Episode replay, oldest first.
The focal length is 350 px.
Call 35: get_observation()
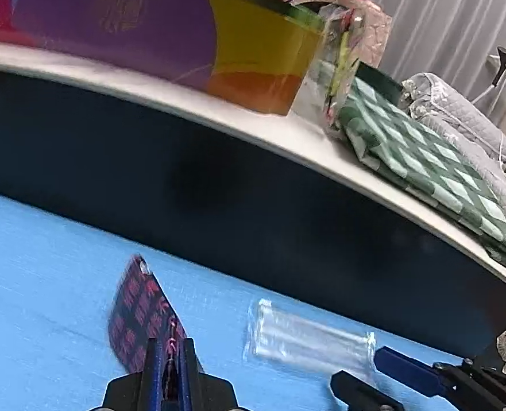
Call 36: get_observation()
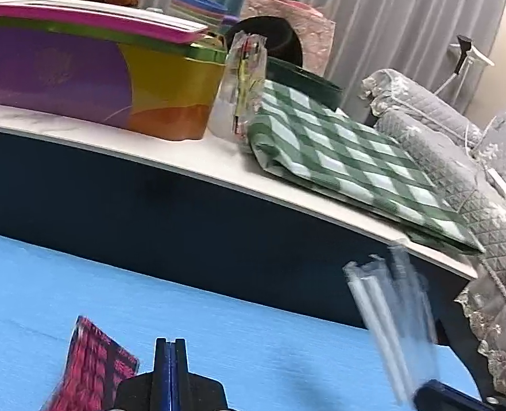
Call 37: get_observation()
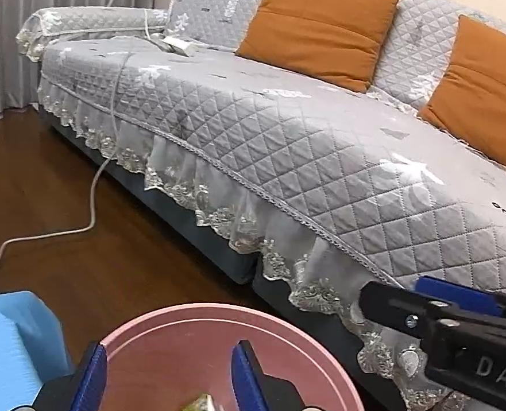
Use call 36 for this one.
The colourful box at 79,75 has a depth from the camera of 22.1cm.
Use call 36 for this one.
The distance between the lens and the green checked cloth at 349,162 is 35.6cm.
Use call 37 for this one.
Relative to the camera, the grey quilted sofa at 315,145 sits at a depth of 50.4cm.
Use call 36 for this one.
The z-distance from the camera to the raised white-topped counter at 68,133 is 21.7cm.
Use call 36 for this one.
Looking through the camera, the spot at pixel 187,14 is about 64.3cm away.
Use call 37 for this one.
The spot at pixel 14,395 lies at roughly 16.6cm from the camera.
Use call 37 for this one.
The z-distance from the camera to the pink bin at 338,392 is 29.1cm.
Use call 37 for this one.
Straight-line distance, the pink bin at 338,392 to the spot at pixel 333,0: 112.4cm.
